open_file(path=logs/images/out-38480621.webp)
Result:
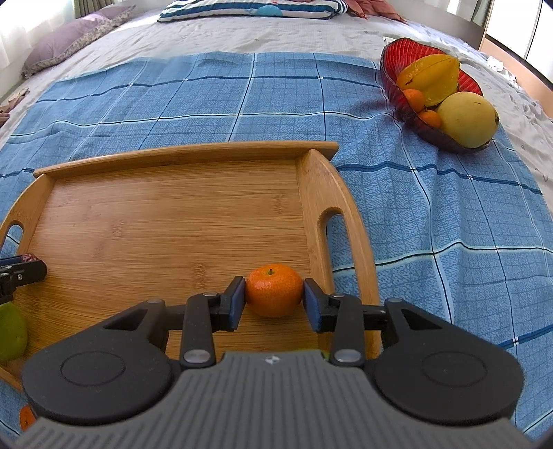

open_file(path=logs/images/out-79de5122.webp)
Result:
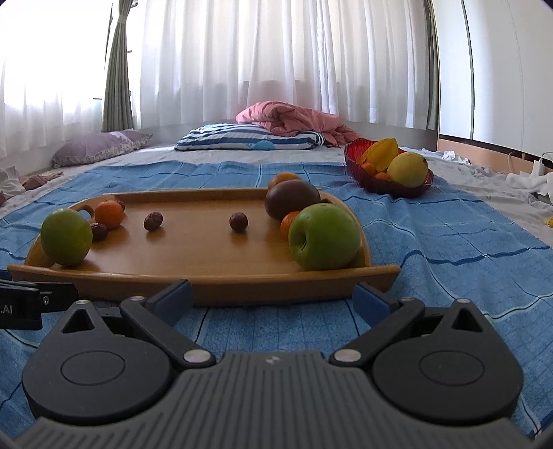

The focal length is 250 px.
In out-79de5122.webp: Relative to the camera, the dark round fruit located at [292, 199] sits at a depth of 29 cm.
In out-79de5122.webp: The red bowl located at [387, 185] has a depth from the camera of 47 cm.
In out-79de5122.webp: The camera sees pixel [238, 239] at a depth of 28 cm.
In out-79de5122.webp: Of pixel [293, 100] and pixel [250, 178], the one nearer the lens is pixel [250, 178].
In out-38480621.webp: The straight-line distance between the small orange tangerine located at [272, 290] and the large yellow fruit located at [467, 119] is 32 cm.
